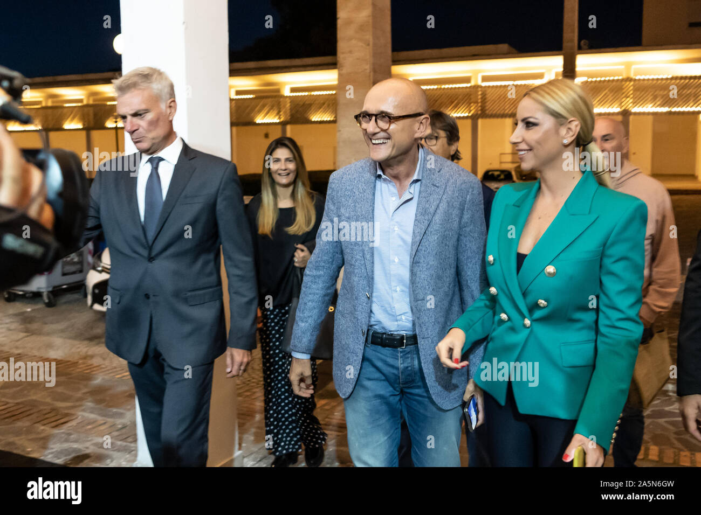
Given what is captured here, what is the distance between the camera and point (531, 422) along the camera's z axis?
2293 mm

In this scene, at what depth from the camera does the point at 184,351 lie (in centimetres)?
288

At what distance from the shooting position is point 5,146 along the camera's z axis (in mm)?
805

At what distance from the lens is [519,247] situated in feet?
7.72

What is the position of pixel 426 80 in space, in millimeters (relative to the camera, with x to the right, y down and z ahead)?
(3202, -7486, 26453)

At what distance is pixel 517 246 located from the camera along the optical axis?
2.35m

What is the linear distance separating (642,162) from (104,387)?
31.6m

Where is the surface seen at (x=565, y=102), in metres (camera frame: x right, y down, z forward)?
(0.76, -0.54, 2.20)

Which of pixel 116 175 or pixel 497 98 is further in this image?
pixel 497 98

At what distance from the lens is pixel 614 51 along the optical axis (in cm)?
2428

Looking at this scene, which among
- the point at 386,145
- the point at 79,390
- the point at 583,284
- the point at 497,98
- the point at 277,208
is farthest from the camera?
the point at 497,98

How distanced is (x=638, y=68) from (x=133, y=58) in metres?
25.6

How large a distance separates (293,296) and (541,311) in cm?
234

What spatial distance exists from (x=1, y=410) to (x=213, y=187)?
12.9 ft

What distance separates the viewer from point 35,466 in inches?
159

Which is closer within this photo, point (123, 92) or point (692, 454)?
point (123, 92)

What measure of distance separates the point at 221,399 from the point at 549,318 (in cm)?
247

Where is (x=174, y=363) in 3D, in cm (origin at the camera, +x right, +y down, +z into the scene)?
(-80, 49, 287)

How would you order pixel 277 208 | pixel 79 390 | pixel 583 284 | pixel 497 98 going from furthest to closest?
pixel 497 98, pixel 79 390, pixel 277 208, pixel 583 284

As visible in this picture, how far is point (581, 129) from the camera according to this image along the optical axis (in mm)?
2234

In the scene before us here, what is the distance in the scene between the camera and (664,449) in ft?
14.6

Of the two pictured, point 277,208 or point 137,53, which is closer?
point 137,53

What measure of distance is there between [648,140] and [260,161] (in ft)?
65.2
